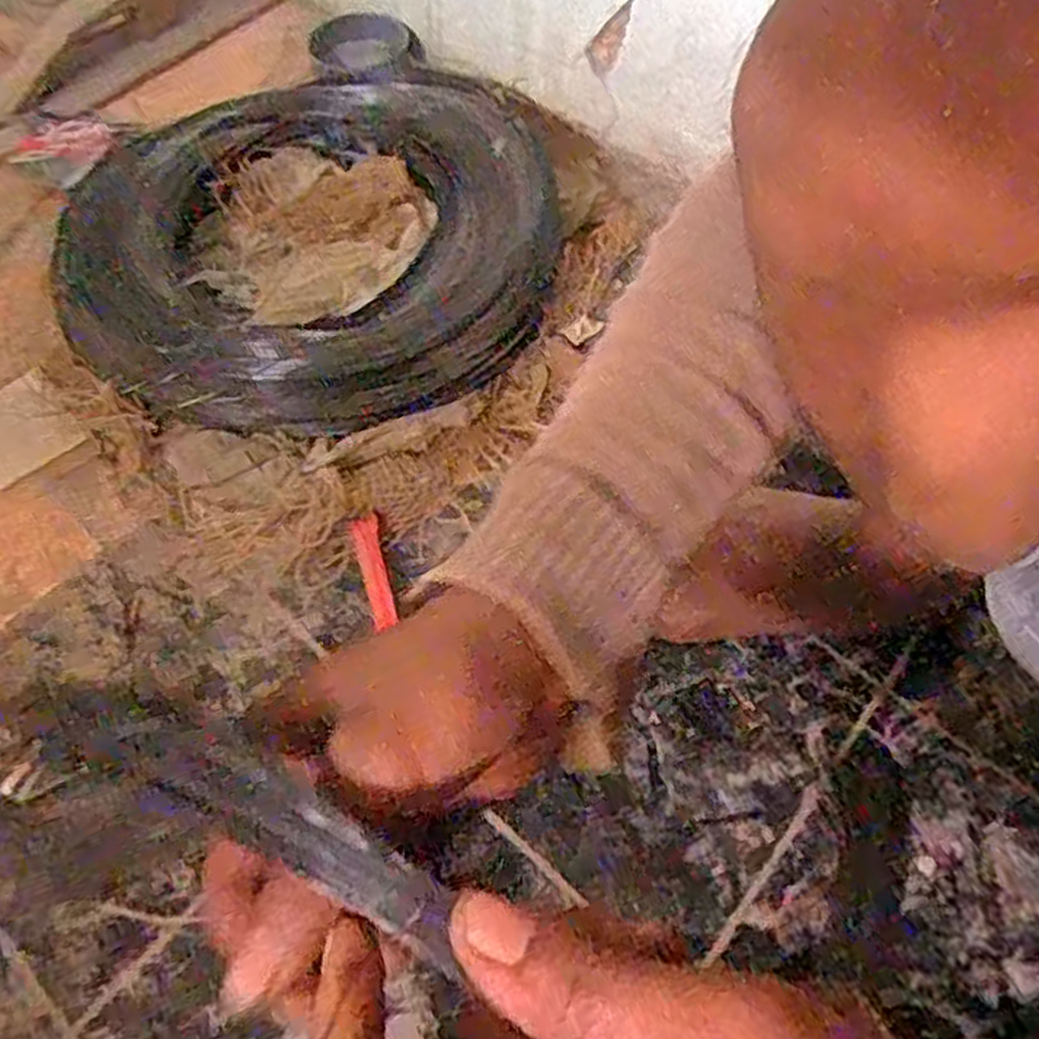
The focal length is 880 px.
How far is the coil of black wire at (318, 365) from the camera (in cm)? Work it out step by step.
Endpoints: (51, 258), (560, 258)
Physical size: about 37.5 cm
Size in pixels = 560 - 51 = 509 px
Depth = focal length * physical size / size in pixels = 880 * 37.5 / 509 = 64.8 cm
